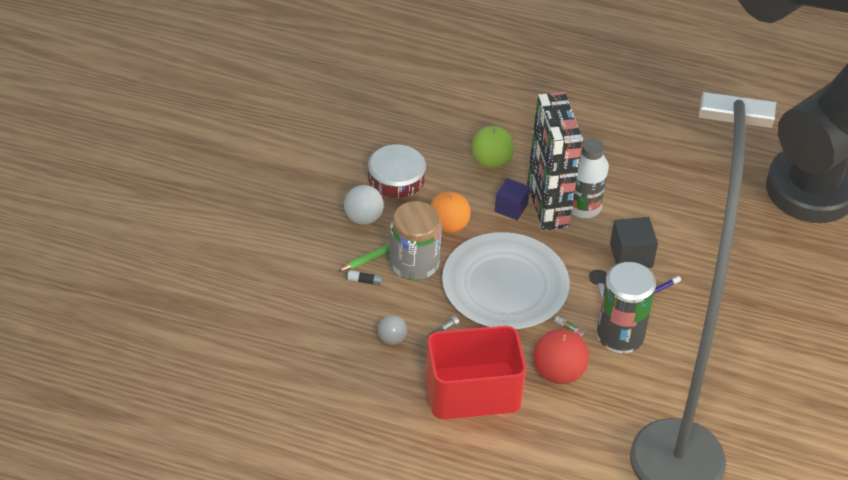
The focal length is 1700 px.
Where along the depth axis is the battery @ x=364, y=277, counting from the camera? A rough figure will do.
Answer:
approx. 2.4 metres
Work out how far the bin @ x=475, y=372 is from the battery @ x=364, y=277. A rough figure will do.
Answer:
approx. 0.2 metres
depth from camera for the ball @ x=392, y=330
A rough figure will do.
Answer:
approx. 2.3 metres
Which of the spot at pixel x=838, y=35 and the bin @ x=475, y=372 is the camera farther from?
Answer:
the spot at pixel x=838, y=35
